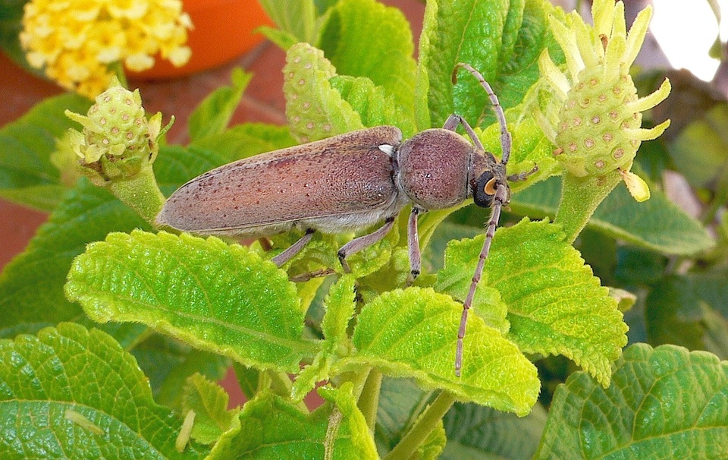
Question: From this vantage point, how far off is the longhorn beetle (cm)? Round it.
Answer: Approx. 9 centimeters

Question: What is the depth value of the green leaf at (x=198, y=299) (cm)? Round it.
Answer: Approx. 7 centimeters

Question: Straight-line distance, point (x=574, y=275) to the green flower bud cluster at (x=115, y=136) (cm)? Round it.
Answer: Approx. 3 centimeters

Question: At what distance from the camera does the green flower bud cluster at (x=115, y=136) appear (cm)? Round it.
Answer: Approx. 7 centimeters

